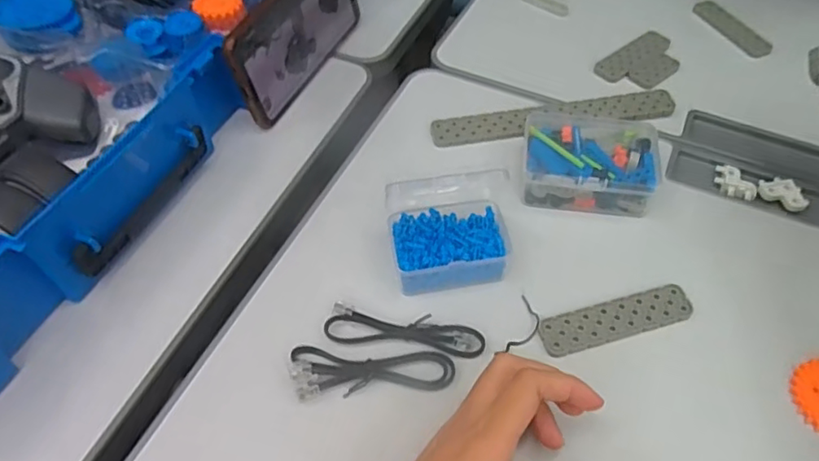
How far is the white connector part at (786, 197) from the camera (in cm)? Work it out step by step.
Edge pixels: (758, 181), (809, 204)
Physical span ≈ 4.2 cm
Span in pixels = √((809 − 758)² + (204 − 181)²) = 56 px
Focal length ≈ 590 px
Distance = focal length × physical span ÷ span in pixels = 590 × 4.2 ÷ 56 = 44.2 cm
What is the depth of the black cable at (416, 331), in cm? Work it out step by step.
Edge pixels: (324, 322), (485, 344)
Physical span ≈ 9.9 cm
Span in pixels = √((485 − 324)² + (344 − 322)²) = 162 px
Distance = focal length × physical span ÷ span in pixels = 590 × 9.9 ÷ 162 = 36.1 cm
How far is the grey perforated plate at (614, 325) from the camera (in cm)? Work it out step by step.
Edge pixels: (541, 341), (689, 299)
Physical span ≈ 9.7 cm
Span in pixels = √((689 − 541)² + (341 − 299)²) = 154 px
Distance = focal length × physical span ÷ span in pixels = 590 × 9.7 ÷ 154 = 37.2 cm
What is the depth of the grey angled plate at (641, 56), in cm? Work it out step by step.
Edge pixels: (604, 80), (669, 40)
Physical span ≈ 6.8 cm
Span in pixels = √((669 − 604)² + (80 − 40)²) = 76 px
Distance = focal length × physical span ÷ span in pixels = 590 × 6.8 ÷ 76 = 52.8 cm
